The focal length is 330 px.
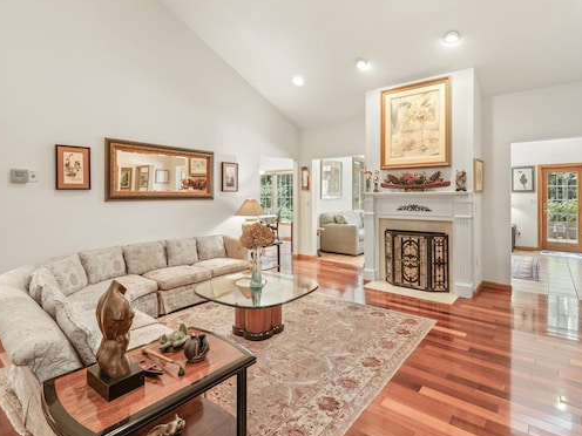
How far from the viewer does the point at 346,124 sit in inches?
236

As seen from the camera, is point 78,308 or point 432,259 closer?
point 78,308

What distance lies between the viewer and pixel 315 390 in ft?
7.76

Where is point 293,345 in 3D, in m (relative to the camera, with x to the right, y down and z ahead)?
(0.04, 1.14, 3.03)

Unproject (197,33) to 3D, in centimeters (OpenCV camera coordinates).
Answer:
(-138, -276, 477)

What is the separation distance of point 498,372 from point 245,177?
4487 mm

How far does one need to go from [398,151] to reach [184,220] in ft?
10.8

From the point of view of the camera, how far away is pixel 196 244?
15.8 ft

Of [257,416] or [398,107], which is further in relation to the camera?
[398,107]

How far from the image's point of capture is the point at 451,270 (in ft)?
14.2

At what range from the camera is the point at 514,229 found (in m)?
7.62

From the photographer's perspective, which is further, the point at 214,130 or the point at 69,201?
the point at 214,130

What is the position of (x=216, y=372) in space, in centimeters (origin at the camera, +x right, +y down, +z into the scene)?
(-33, 69, 154)

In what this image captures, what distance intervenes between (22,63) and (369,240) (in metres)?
4.67

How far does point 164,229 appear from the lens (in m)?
4.68

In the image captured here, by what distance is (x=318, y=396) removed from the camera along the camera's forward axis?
229 cm

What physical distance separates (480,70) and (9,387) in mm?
5627

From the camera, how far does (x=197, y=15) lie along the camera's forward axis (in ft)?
14.5

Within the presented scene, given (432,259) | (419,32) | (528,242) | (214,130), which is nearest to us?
(419,32)

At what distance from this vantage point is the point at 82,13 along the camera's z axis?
12.2 feet

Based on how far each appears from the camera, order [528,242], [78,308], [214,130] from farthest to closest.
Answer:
[528,242], [214,130], [78,308]

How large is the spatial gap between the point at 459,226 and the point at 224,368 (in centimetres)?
367

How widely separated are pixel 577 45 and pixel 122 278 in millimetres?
5674
